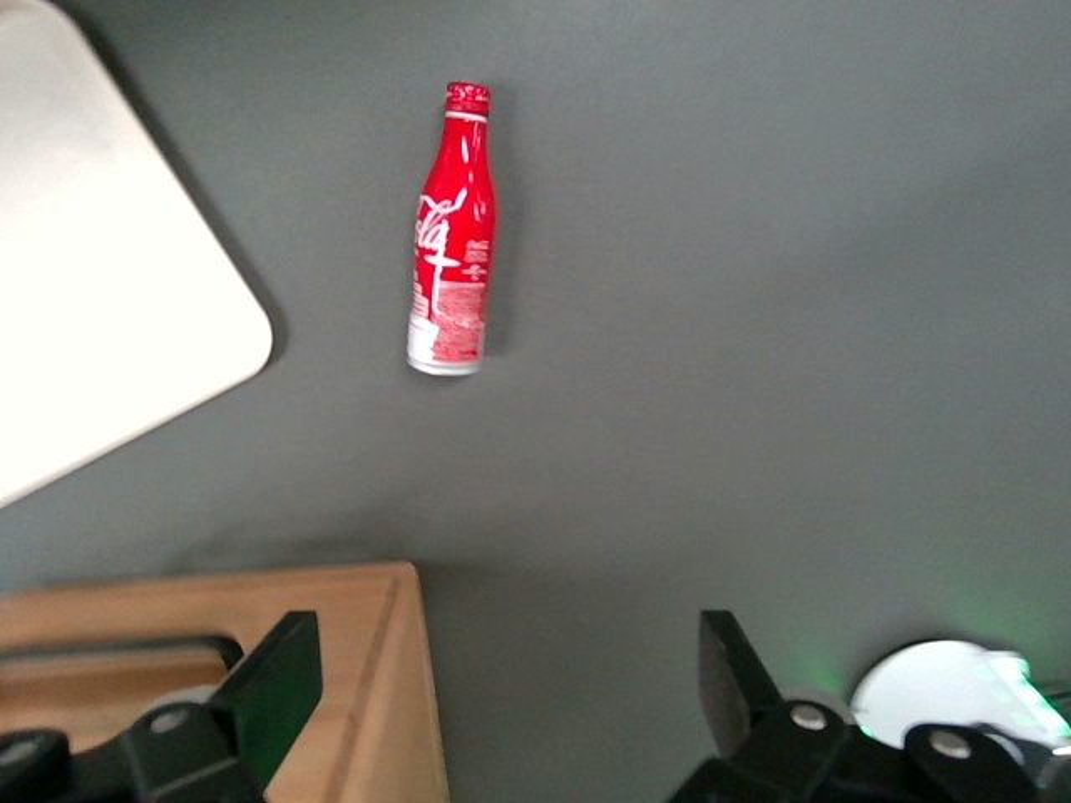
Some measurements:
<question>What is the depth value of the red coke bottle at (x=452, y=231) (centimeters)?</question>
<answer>That's 40.9 centimeters.</answer>
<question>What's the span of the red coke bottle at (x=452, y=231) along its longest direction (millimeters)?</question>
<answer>Roughly 185 millimeters at its longest.</answer>
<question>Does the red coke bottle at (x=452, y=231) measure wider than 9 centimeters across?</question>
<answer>No</answer>
